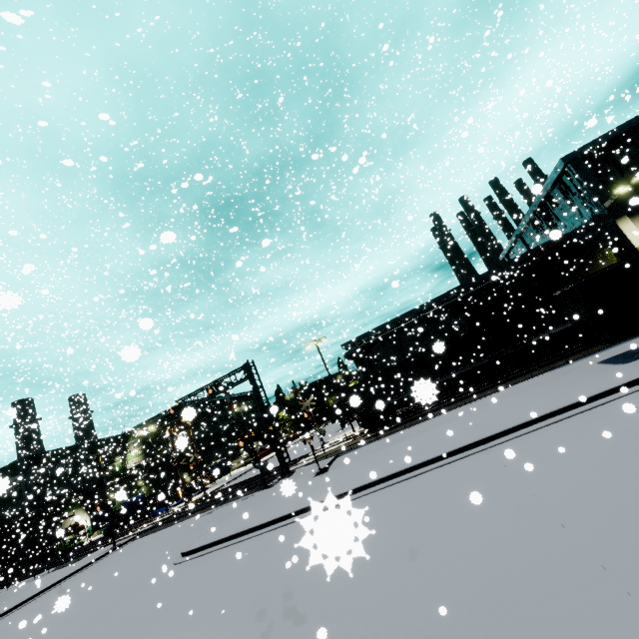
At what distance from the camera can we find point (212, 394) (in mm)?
25266

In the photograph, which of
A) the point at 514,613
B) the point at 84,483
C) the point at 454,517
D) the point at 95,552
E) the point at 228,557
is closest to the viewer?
the point at 514,613

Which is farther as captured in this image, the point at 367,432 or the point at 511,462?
the point at 367,432

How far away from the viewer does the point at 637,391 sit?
32.9 feet

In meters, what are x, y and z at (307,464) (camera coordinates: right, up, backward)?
(-0.95, -11.07, -24.34)

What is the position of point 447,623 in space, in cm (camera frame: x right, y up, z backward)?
(182, -431, -453)

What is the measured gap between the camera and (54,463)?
167ft

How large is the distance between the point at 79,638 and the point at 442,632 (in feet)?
42.0

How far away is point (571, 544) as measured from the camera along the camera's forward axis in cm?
496

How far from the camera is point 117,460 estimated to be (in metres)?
59.9

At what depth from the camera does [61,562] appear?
3148cm

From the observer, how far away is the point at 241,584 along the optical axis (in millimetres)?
8945

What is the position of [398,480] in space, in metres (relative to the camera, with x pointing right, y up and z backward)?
(2.87, -5.84, -11.56)

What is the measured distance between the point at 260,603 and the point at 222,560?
5388 mm

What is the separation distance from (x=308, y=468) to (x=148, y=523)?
76.4ft

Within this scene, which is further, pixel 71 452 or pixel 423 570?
pixel 71 452

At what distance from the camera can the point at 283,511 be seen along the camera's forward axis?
1366 centimetres

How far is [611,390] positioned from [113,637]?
675 inches

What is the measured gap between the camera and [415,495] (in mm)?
9695

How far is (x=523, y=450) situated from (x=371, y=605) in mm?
6448

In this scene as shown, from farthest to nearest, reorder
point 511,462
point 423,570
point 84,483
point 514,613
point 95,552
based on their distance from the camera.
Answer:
point 84,483, point 95,552, point 511,462, point 423,570, point 514,613

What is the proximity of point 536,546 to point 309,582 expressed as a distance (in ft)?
16.3

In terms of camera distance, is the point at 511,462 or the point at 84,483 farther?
the point at 84,483
